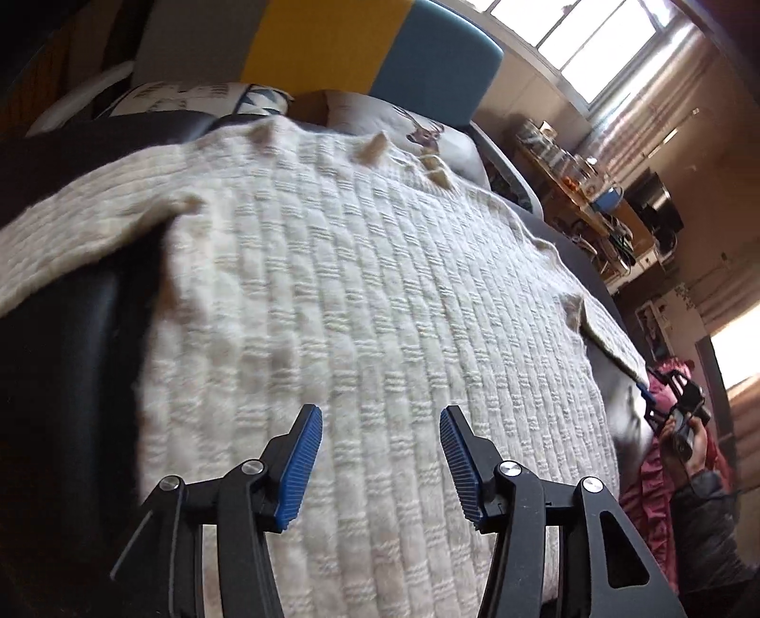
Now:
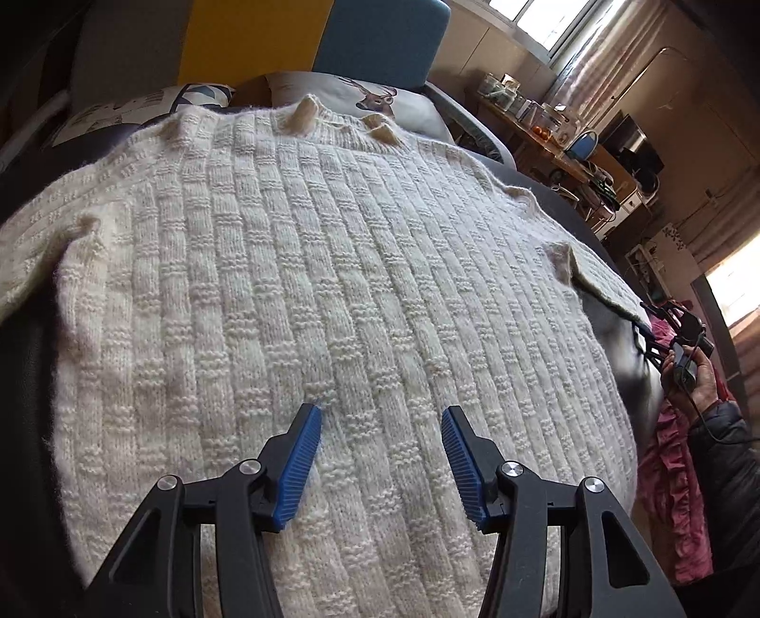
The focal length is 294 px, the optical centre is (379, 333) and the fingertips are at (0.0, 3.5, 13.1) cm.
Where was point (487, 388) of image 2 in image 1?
[506, 402]
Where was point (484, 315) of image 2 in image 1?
[508, 346]
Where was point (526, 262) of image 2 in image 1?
[543, 308]
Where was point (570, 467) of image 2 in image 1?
[562, 478]
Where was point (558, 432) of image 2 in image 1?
[555, 448]
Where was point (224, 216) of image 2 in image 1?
[317, 229]
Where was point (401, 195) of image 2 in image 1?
[452, 237]
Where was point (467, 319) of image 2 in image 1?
[496, 347]
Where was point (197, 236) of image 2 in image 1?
[296, 241]
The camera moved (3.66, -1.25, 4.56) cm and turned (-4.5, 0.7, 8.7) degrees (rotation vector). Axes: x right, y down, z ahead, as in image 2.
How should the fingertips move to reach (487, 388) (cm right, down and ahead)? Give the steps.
Match in image 1: (506, 402)
Lens distortion: small
Corrected for the turn = (506, 402) rotated by (4.5, -0.7, -8.7) degrees = (507, 359)
Disparity in y = 359 - 388 = -29 px
Pixels from centre = 359 - 333 = 26 px
Depth = (focal length * move down - pixels from centre * move ahead) / disparity = (294 * (-1.25) - 26 * 4.56) / (-29) = (-367.5 - 118.56) / (-29) = -486.06 / (-29) = 16.8 cm
Right of the camera ≈ 6.6 cm
Down from the camera ≈ 3.3 cm
From the fingertips = (right, down, depth) - fingertips = (6.6, 3.3, 16.8) - (0.0, 3.5, 13.1) = (6.6, -0.2, 3.7) cm
Between the fingers? no
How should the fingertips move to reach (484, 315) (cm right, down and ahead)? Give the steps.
Match in image 1: (508, 346)
Lens distortion: too large to triangulate
Depth ≈ 20.5 cm
Right of the camera ≈ 7.7 cm
Down from the camera ≈ -1.4 cm
From the fingertips = (right, down, depth) - fingertips = (7.7, -1.4, 20.5) - (0.0, 3.5, 13.1) = (7.7, -4.9, 7.4) cm
Between the fingers? no
